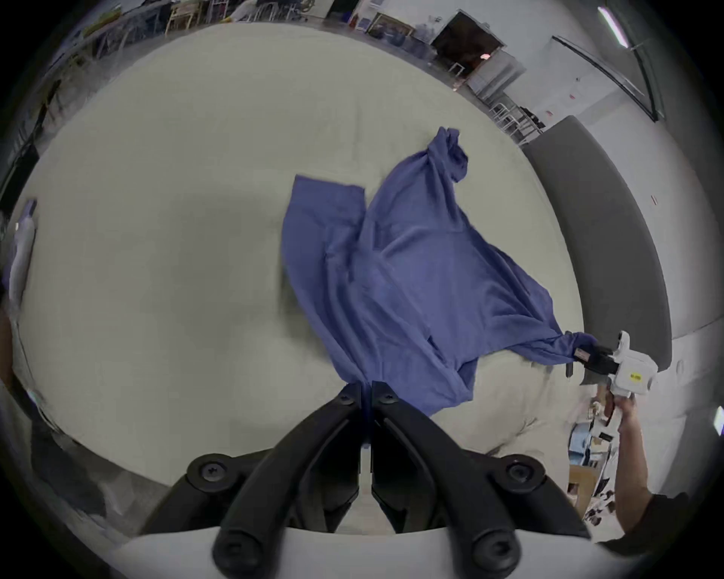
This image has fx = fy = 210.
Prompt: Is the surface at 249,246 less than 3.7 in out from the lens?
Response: no

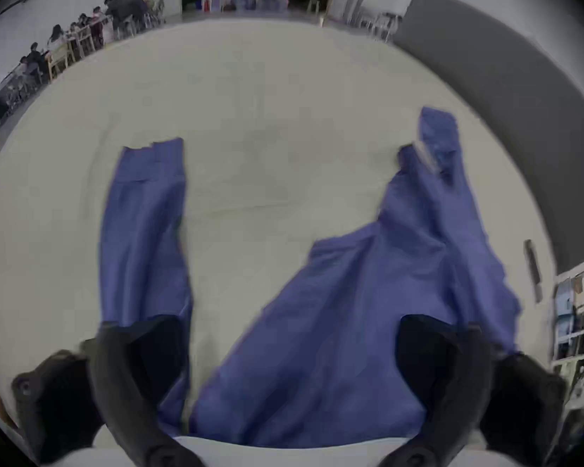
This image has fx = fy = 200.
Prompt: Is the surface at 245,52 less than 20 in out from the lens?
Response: yes

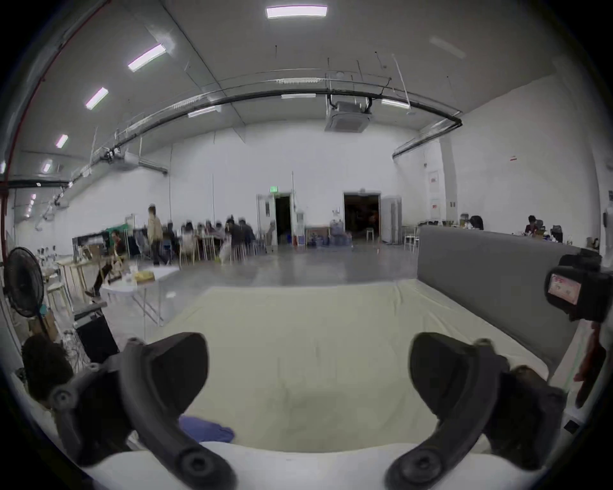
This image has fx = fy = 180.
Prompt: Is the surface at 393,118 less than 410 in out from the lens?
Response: yes

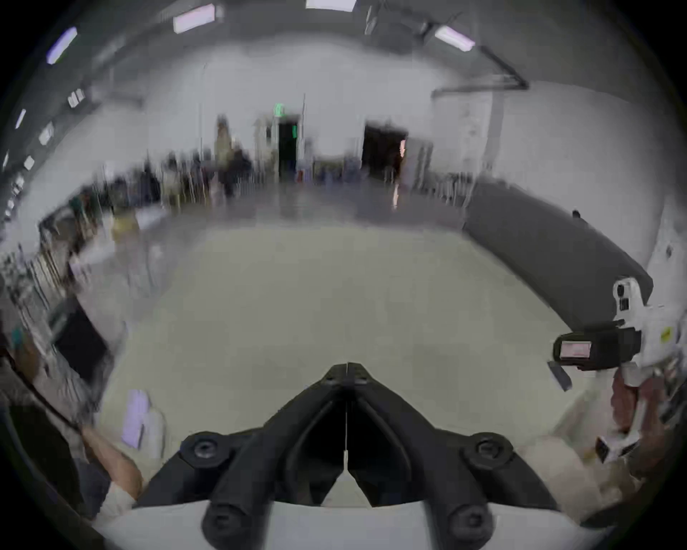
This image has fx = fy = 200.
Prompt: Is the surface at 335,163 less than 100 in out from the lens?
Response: no

